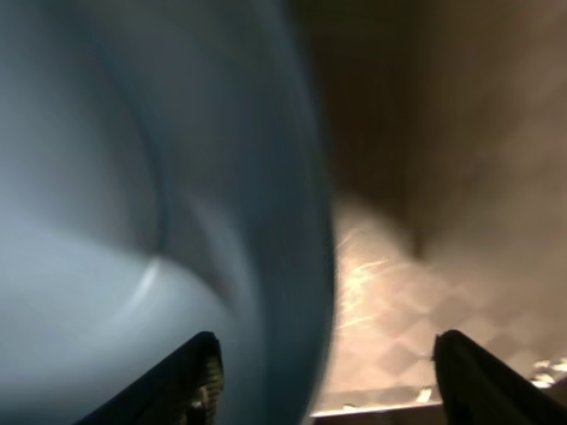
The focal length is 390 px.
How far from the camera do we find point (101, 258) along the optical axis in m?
0.11

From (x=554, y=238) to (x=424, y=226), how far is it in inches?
1.55

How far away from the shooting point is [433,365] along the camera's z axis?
0.417 ft

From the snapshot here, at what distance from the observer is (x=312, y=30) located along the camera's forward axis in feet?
0.29

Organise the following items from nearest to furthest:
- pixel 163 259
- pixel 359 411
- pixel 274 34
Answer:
pixel 274 34, pixel 163 259, pixel 359 411

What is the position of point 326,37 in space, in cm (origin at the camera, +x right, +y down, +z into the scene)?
(1.0, -4.0, 9.0)

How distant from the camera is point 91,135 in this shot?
101mm

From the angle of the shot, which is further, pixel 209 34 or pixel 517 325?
pixel 517 325

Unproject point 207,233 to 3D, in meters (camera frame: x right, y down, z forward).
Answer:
(-0.020, 0.006, 0.108)

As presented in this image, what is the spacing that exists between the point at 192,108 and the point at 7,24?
0.04 meters

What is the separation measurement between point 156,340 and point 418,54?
108 millimetres

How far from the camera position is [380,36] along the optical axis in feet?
0.29

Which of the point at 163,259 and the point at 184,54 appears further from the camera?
the point at 163,259

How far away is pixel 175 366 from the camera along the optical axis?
0.252ft

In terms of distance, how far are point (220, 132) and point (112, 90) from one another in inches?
1.04

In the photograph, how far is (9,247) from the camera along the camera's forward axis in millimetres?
113

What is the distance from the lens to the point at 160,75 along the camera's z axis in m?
0.09

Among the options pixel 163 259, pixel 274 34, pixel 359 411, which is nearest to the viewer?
pixel 274 34

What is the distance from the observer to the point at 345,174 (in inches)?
4.04

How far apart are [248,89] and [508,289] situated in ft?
0.32

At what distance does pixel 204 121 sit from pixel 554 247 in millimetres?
105

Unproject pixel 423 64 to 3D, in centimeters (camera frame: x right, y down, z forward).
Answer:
(3.4, -3.6, 9.0)
